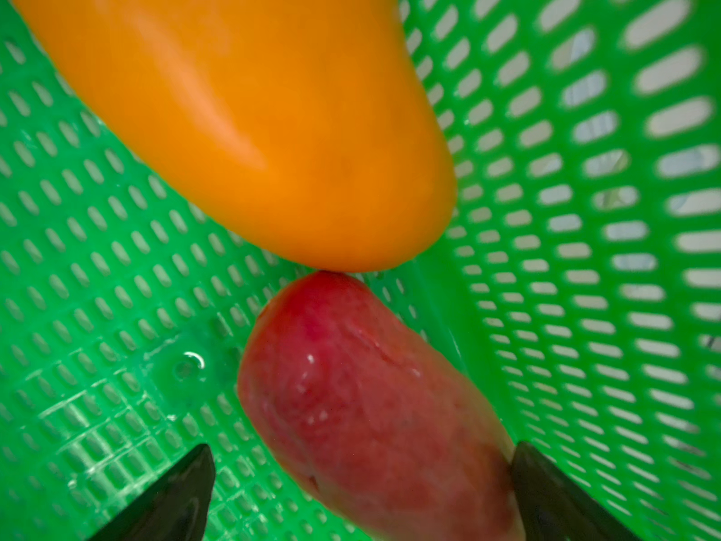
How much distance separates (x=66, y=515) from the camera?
0.333ft

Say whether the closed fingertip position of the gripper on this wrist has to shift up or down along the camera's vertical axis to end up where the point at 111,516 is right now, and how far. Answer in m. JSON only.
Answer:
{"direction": "down", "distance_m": 0.028}

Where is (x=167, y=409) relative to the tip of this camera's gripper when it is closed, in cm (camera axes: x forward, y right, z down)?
(1.4, -7.0, -0.8)

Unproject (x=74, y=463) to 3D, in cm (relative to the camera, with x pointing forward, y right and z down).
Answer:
(10.1, -9.8, 6.2)

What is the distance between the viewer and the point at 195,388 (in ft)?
0.356

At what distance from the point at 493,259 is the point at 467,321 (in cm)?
3.3

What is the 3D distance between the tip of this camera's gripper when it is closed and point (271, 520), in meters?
0.060

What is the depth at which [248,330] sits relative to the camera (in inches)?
4.37

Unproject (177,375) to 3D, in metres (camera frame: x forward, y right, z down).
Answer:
(0.107, -0.065, 0.035)

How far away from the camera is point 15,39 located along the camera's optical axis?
89 mm

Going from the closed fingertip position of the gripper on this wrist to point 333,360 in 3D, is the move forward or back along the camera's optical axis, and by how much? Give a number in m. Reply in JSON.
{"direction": "back", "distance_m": 0.017}

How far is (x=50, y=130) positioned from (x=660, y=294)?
168 millimetres

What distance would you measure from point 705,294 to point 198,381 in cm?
14.1

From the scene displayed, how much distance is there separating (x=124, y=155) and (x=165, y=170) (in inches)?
1.73

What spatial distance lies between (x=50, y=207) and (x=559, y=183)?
0.473 ft

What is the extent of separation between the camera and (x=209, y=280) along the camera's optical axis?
107 millimetres

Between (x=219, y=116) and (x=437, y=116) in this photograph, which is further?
(x=437, y=116)

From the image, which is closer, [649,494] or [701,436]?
[701,436]

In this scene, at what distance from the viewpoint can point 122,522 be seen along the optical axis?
63 millimetres

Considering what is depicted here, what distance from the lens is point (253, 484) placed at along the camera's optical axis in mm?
116

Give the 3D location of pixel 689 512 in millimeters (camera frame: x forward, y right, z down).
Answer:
(86, 97, 67)

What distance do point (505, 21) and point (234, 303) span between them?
106 mm

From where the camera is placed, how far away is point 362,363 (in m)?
0.078

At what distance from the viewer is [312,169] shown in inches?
2.65

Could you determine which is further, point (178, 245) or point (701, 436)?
point (178, 245)
